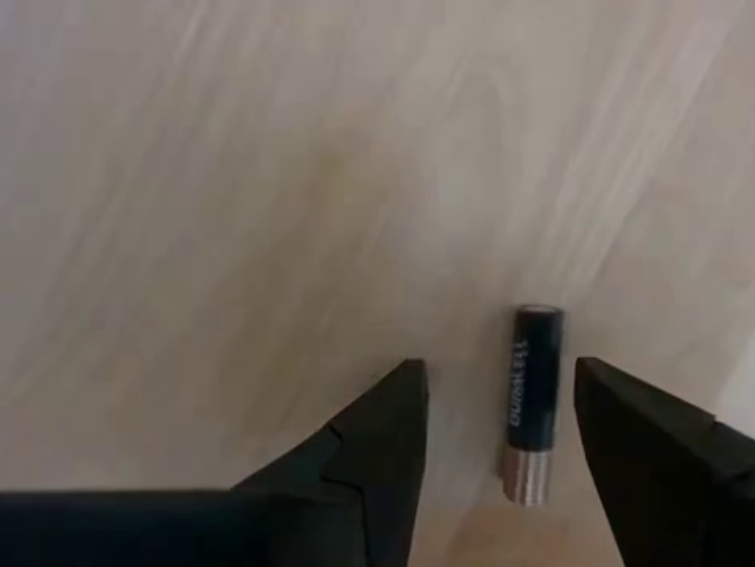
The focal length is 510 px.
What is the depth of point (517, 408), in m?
0.099
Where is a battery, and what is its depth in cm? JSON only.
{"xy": [538, 320], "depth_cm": 9.6}
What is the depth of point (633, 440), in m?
0.077
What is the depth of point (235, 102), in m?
0.081
